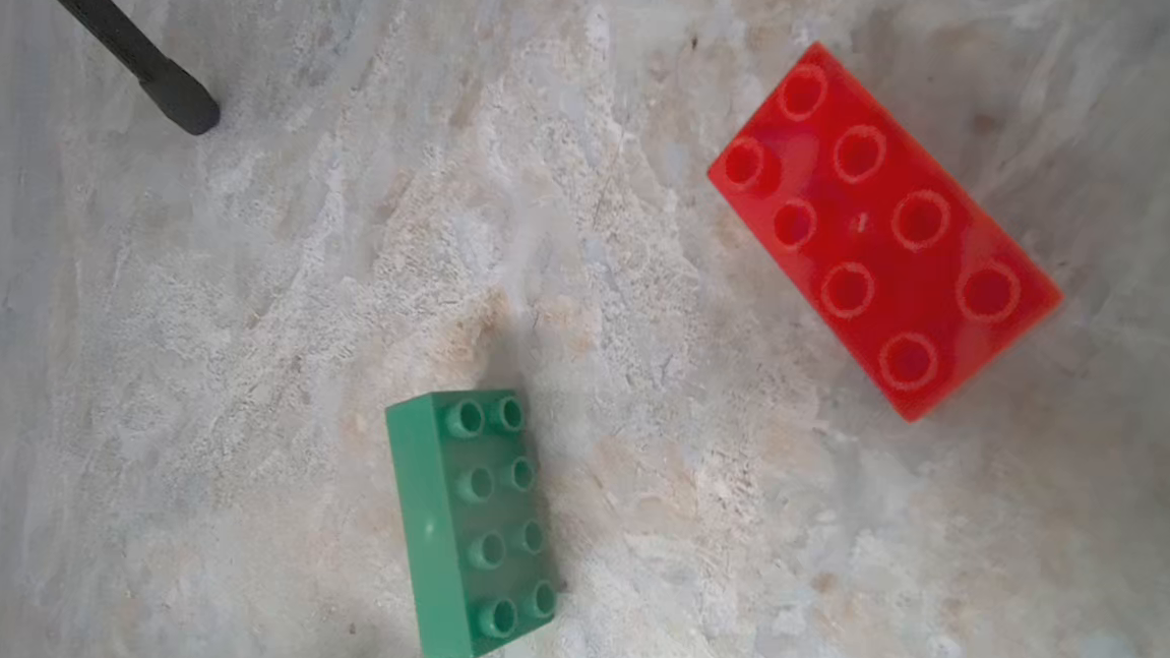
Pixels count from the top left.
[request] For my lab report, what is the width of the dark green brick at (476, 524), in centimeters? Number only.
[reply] 3.5
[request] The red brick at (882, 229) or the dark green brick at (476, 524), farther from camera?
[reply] dark green brick
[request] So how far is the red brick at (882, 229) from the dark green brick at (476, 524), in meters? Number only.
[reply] 0.118
